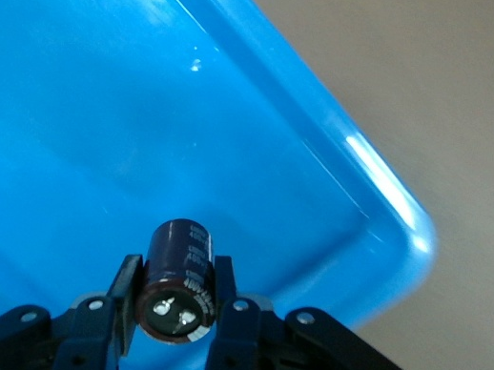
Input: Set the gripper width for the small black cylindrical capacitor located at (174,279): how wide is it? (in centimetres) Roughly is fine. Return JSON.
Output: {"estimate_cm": 3}
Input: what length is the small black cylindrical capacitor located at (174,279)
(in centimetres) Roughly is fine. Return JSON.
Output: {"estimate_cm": 5}
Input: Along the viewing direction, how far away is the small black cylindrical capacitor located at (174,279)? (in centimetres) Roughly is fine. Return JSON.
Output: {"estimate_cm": 13}
